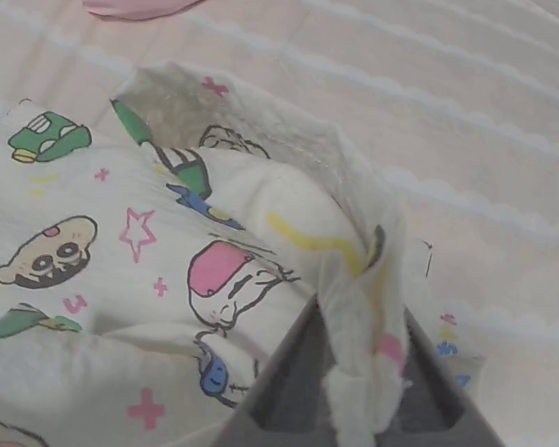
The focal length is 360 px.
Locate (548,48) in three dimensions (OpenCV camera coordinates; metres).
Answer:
(0.305, -0.183, 0.299)

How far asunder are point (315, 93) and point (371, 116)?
46 millimetres

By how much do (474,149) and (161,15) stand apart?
0.943 ft

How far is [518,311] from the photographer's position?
0.211 meters

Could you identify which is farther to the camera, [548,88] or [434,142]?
[548,88]

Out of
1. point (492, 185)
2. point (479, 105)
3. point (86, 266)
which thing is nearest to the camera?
point (86, 266)

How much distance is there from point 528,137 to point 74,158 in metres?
0.334

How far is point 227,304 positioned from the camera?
164 millimetres

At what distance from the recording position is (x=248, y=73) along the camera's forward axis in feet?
0.855

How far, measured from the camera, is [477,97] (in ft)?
0.872

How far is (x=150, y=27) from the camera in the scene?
272mm

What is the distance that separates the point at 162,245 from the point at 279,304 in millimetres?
59

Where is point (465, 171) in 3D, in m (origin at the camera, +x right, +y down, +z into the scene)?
(0.136, -0.033, 0.242)

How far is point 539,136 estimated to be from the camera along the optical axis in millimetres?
256

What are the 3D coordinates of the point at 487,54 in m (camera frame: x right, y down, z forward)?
(0.204, -0.159, 0.286)

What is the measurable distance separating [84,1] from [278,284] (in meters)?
0.286

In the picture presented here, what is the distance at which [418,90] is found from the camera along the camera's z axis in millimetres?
264

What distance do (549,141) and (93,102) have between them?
377 millimetres

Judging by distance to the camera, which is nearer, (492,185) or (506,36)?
(492,185)

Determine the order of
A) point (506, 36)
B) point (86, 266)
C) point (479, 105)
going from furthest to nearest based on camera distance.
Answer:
point (506, 36), point (479, 105), point (86, 266)

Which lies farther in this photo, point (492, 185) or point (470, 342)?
point (492, 185)

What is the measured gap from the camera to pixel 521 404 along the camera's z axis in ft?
0.628

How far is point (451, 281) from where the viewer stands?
8.56 inches
